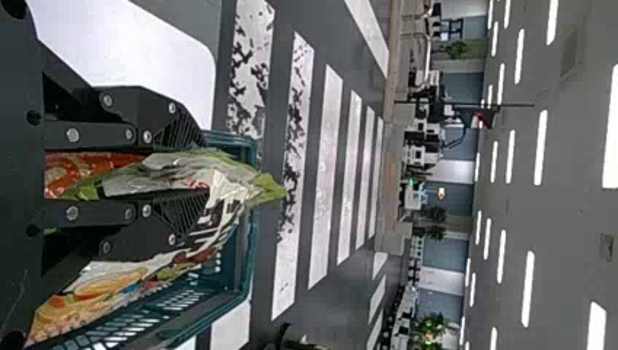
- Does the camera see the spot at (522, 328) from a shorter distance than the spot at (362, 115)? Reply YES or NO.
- NO
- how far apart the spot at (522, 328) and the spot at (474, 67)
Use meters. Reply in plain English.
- About 10.52 m, straight-line.
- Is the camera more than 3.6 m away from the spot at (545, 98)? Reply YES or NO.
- YES
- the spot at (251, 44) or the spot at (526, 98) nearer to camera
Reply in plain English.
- That's the spot at (251, 44).
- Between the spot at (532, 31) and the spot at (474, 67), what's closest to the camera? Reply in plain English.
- That would be the spot at (532, 31).
